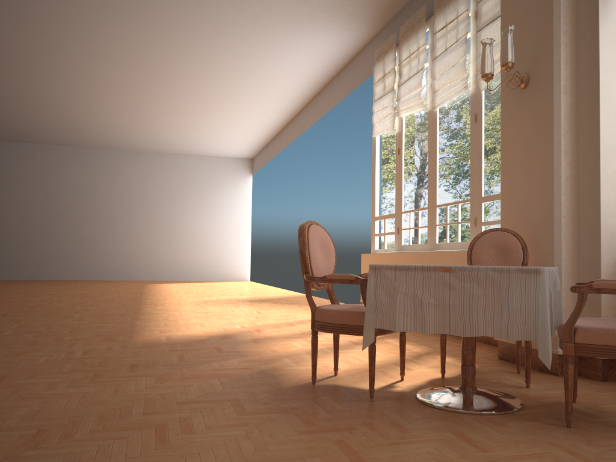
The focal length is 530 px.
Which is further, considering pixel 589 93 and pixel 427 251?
pixel 427 251

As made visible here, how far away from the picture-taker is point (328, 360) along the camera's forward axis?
3.70m

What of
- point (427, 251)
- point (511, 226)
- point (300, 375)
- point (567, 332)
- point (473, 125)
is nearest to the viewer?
point (567, 332)

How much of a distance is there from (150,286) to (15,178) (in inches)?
231

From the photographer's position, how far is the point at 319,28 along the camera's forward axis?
760 cm

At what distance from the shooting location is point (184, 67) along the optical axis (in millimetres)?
9249

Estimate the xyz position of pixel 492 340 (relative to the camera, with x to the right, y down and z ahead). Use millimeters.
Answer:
(1561, 875, 4517)

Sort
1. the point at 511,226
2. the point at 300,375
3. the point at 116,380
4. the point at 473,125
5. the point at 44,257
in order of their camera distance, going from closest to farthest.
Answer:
the point at 116,380, the point at 300,375, the point at 511,226, the point at 473,125, the point at 44,257

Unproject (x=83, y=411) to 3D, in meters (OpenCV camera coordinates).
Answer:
(-1.00, 0.78, 2.38)

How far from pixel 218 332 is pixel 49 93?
8223 millimetres

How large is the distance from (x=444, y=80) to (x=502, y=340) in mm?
2959

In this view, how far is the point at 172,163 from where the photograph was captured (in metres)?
16.8

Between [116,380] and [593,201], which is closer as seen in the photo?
[116,380]

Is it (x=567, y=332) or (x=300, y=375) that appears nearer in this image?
(x=567, y=332)

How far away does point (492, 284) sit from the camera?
2289 mm

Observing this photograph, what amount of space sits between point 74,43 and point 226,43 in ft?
7.82

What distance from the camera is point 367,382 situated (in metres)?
3.06

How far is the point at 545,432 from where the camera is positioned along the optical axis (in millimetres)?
2191

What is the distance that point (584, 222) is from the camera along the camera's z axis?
333 centimetres

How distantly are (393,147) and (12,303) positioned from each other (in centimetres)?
587

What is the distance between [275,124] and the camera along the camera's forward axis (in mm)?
13040

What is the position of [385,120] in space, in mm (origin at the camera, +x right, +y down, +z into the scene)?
(1023, -1534, 7003)

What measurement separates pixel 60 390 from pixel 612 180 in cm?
336
